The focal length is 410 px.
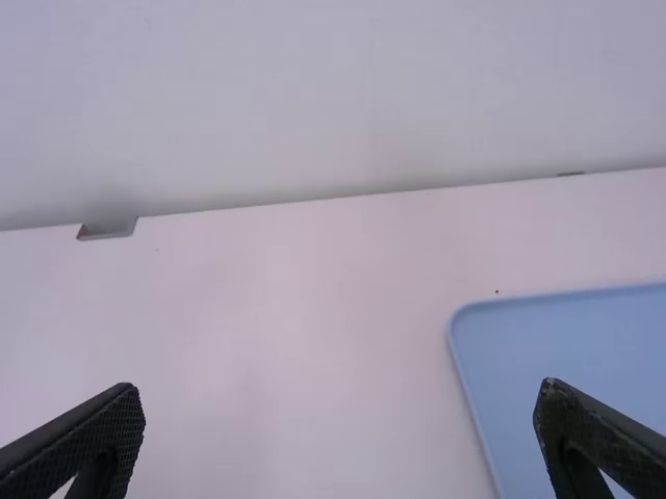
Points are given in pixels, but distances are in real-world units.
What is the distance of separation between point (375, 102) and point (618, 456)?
40.7 cm

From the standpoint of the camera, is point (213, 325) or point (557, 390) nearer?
point (557, 390)

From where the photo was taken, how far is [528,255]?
16.48 inches

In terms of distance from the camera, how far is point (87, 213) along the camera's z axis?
0.501 meters

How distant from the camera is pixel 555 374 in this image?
327mm

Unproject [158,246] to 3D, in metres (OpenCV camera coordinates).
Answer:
(-0.196, -0.008, 0.453)

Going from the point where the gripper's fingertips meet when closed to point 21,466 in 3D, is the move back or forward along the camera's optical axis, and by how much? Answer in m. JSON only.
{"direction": "back", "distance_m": 0.034}

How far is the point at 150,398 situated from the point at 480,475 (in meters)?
0.260

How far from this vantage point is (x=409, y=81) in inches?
16.24

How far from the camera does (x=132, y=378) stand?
0.344 metres

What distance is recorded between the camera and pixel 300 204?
1.612 ft

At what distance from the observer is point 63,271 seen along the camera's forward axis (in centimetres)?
43.3

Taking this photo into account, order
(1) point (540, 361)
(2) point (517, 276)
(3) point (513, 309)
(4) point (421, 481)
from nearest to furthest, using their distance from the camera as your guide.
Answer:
1. (4) point (421, 481)
2. (1) point (540, 361)
3. (3) point (513, 309)
4. (2) point (517, 276)

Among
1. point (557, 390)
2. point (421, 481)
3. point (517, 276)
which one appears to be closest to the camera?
point (557, 390)

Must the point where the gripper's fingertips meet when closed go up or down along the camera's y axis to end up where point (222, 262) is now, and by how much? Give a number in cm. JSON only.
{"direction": "up", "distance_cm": 2.6}

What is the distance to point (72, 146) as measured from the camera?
43.7 centimetres

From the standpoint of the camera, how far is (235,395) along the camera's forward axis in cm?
33.1

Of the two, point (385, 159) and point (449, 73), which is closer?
point (449, 73)

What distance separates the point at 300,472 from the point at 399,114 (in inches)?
13.88

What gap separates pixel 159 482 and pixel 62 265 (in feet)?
0.896

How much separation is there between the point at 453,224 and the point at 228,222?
256 mm

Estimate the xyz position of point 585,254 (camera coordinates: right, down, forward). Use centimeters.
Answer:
(25.8, 0.0, 41.6)

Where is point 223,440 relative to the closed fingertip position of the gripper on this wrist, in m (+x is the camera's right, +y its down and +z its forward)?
(-0.085, 0.106, 0.212)

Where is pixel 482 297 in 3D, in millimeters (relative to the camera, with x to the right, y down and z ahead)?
(140, 41, 384)

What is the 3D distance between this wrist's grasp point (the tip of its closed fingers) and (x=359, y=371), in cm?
25.4

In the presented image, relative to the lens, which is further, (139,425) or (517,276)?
(517,276)

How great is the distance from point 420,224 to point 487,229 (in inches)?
2.84
